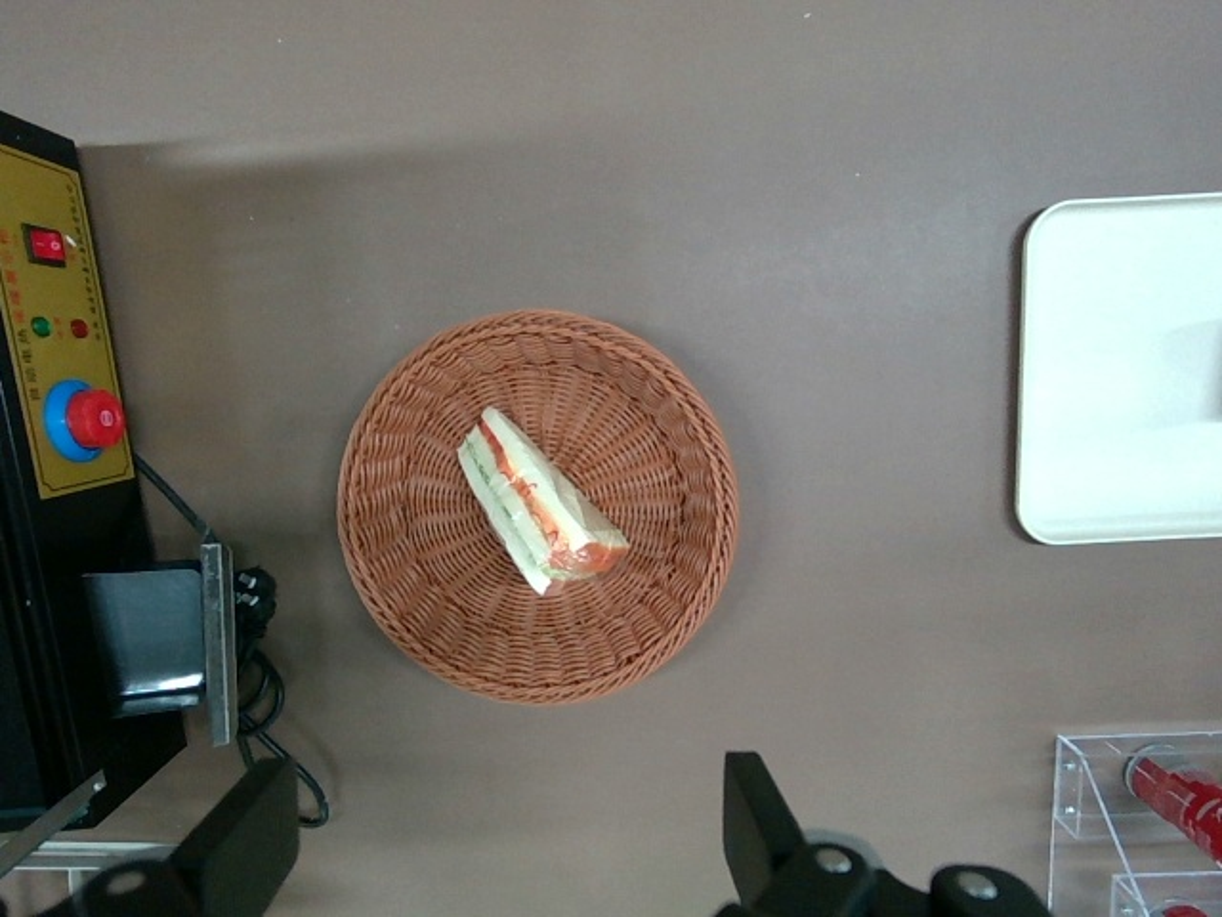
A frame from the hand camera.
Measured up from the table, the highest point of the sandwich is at 11.8 cm.
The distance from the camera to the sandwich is 48.0 cm.
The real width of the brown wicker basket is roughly 29.0 cm.
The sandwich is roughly 6.2 cm across.
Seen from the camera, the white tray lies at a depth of 57.5 cm.
